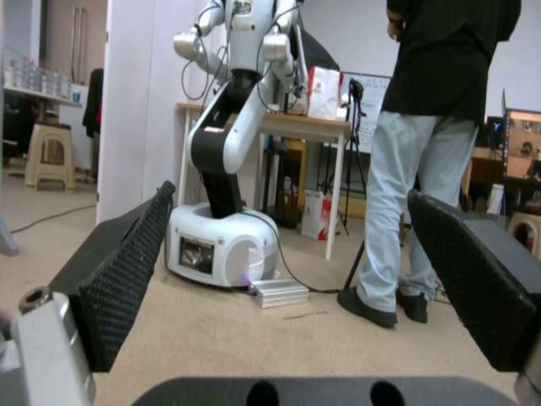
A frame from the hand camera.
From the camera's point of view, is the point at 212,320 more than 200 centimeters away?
No.
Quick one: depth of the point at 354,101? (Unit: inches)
125.7
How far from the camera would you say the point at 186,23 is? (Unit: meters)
2.015
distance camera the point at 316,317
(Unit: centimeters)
106.9
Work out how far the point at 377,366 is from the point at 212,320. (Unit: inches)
21.3
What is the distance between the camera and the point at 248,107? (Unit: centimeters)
118.9
